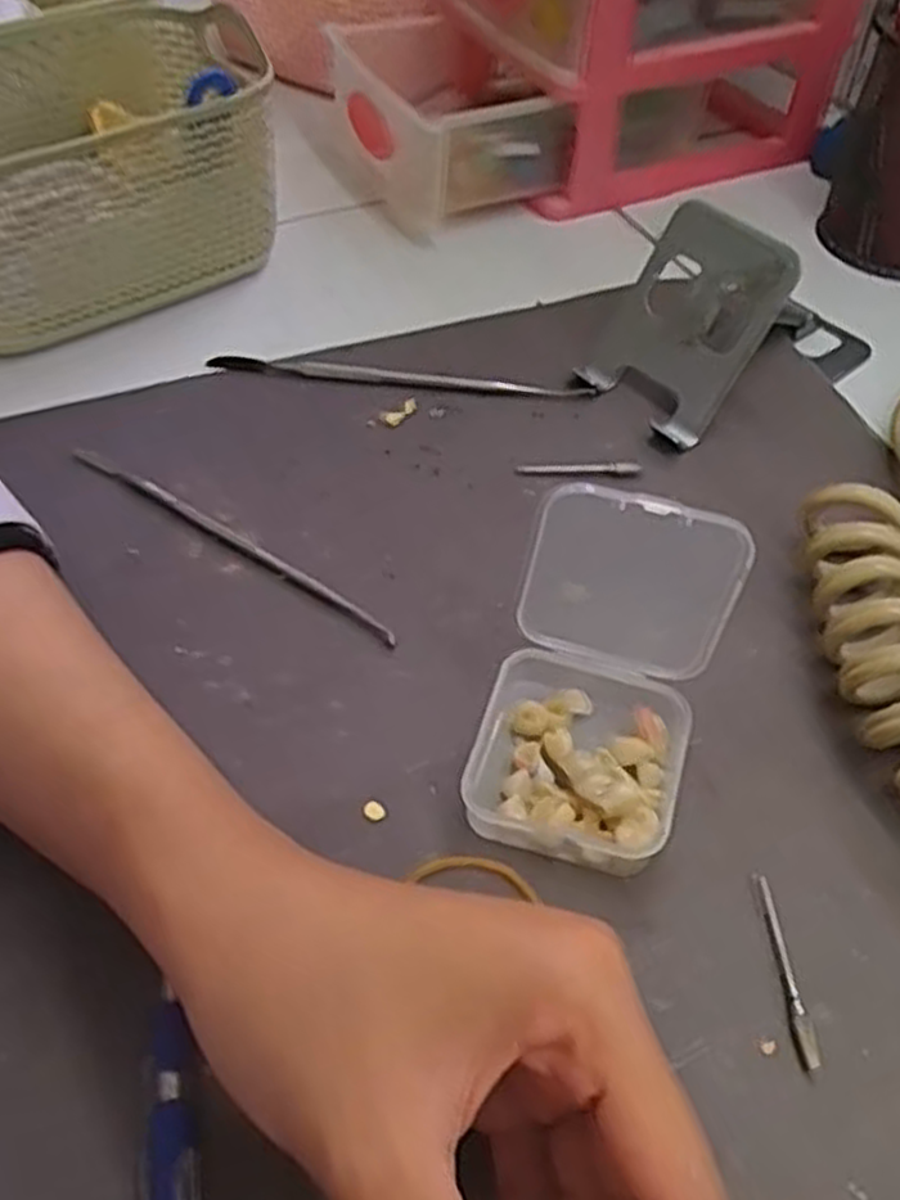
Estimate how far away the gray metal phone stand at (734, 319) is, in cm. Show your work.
Edge pixels: (665, 227), (865, 361)
Real size across the view ≈ 9.6 cm
Size in pixels = √((865 − 665)² + (361 − 227)²) = 241 px
Focal length ≈ 960 px
Depth = focal length × real size ÷ size in pixels = 960 × 9.6 ÷ 241 = 38.2 cm
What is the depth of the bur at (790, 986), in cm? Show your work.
Edge pixels: (760, 876), (815, 1074)
Real size across the view ≈ 5.2 cm
Size in pixels = √((815 − 760)² + (1074 − 876)²) = 205 px
Depth = focal length × real size ÷ size in pixels = 960 × 5.2 ÷ 205 = 24.4 cm
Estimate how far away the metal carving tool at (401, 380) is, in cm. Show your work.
Edge pixels: (208, 360), (594, 397)
Real size across the view ≈ 15.6 cm
Size in pixels = √((594 − 208)² + (397 − 360)²) = 388 px
Depth = focal length × real size ÷ size in pixels = 960 × 15.6 ÷ 388 = 38.6 cm
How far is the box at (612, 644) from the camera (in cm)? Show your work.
Edge pixels: (657, 497), (550, 858)
Real size across the view ≈ 10.1 cm
Size in pixels = √((657 − 550)² + (858 − 497)²) = 377 px
Depth = focal length × real size ÷ size in pixels = 960 × 10.1 ÷ 377 = 25.7 cm
